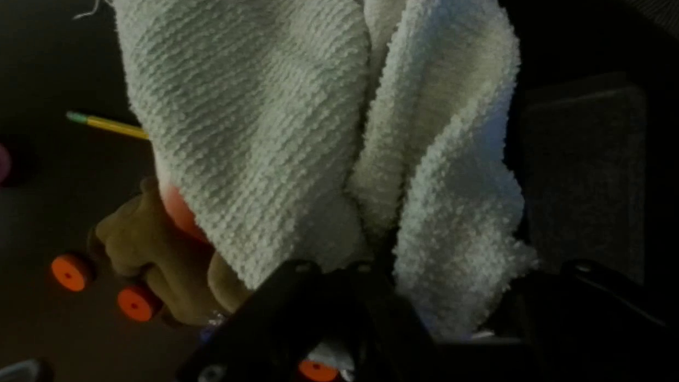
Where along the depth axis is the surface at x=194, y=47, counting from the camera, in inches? 5.7 inches.
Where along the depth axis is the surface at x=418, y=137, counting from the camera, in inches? 5.3 inches.
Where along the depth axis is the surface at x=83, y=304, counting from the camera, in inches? 16.5 inches.
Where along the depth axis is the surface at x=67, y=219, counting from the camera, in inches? 14.2 inches.
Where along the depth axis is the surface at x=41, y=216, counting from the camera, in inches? 14.6 inches.
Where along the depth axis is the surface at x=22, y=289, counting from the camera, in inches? 17.3 inches.
